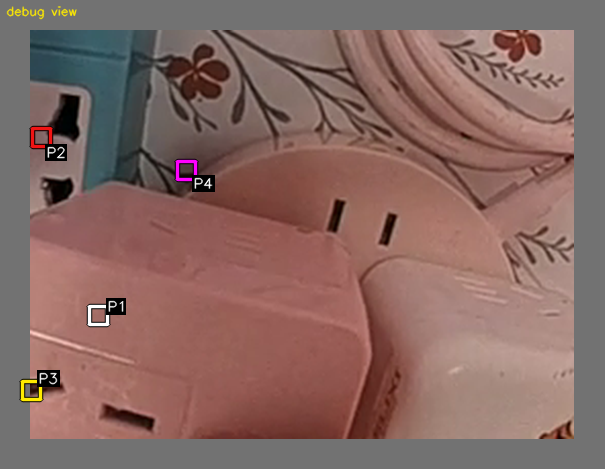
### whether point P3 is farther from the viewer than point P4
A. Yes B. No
B. No

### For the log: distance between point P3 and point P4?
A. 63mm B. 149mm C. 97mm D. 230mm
C. 97mm

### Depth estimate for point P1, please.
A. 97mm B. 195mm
A. 97mm

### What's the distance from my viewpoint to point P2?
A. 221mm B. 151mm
B. 151mm

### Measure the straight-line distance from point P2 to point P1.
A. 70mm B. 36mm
A. 70mm

